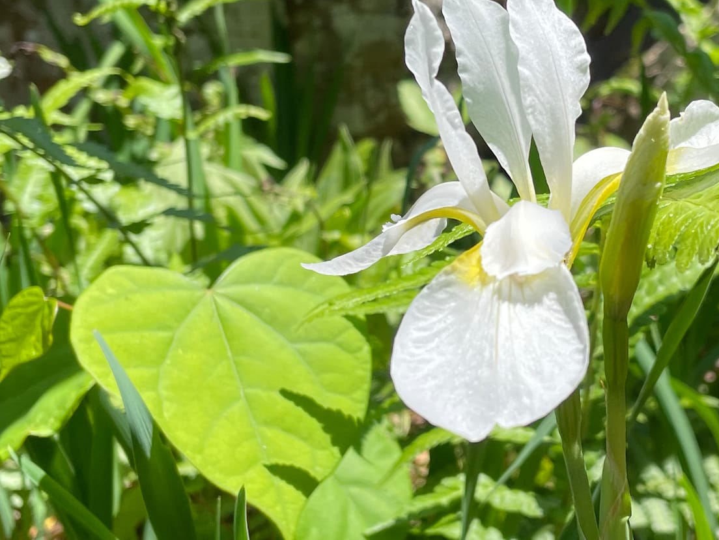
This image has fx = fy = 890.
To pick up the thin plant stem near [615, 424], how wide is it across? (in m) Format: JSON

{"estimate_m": 0.004}

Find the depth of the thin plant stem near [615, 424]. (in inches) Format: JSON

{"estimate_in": 7.2}

